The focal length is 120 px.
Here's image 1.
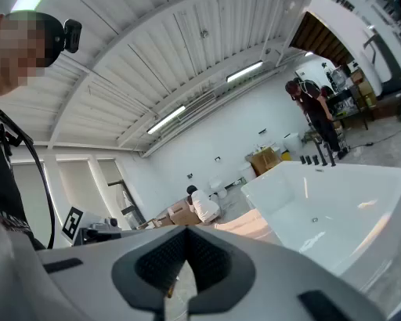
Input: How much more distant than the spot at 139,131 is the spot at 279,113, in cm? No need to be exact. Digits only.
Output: 54
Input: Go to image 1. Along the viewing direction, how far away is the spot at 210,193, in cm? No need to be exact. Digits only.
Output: 392
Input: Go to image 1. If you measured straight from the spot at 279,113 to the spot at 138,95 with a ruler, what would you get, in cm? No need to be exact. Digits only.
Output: 423
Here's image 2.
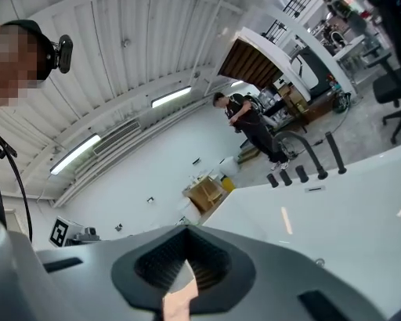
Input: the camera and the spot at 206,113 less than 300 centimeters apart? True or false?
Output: False.
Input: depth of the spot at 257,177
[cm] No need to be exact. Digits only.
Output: 226
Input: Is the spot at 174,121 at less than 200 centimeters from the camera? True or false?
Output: False.
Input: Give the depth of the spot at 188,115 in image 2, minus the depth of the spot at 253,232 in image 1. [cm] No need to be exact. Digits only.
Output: 277
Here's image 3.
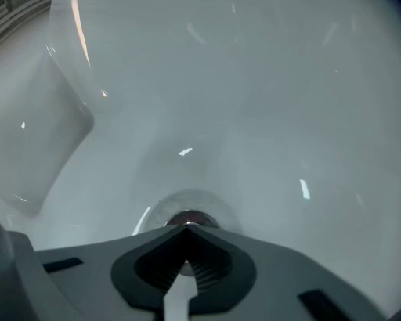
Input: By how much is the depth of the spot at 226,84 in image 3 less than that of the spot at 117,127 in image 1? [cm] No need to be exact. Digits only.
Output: 197
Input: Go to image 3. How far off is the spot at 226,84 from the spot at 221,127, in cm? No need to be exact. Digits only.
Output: 16
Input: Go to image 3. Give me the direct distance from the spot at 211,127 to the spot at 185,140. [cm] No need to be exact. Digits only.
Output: 8
